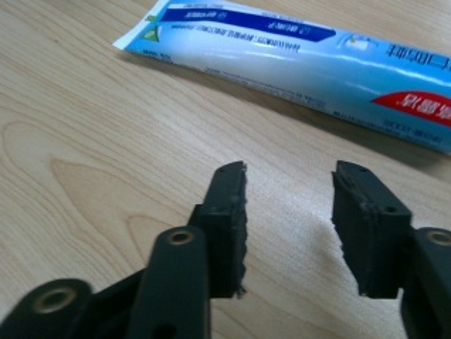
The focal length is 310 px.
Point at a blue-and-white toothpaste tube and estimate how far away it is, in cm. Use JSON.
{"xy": [419, 94], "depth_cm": 12.1}
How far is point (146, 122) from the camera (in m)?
0.17
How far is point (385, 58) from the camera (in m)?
0.13
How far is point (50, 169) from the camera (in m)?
0.16
